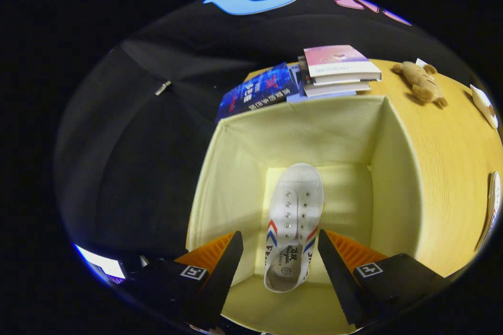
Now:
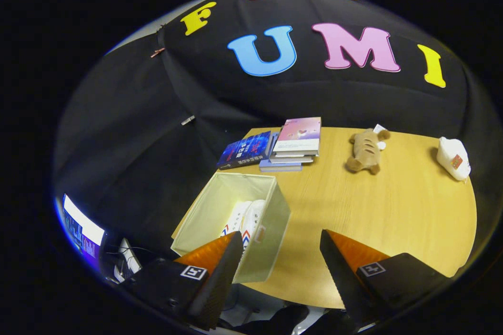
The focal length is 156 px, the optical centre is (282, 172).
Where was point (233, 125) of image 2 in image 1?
[224, 79]
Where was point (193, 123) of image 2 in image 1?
[171, 89]
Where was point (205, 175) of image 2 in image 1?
[203, 146]
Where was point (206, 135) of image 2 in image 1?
[191, 98]
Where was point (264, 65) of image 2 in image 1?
[255, 3]
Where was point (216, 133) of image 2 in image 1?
[204, 92]
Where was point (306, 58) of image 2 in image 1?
out of view
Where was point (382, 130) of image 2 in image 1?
[425, 64]
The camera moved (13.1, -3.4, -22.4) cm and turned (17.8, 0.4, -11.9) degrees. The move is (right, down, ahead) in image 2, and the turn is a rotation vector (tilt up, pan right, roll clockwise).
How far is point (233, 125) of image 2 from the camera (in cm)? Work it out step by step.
Same point in image 1: (224, 79)
Lens distortion: too large to triangulate
Depth by eye ≈ 103.7 cm
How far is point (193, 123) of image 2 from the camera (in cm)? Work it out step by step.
Same point in image 1: (171, 89)
Lens distortion: too large to triangulate
Depth by eye ≈ 95.4 cm
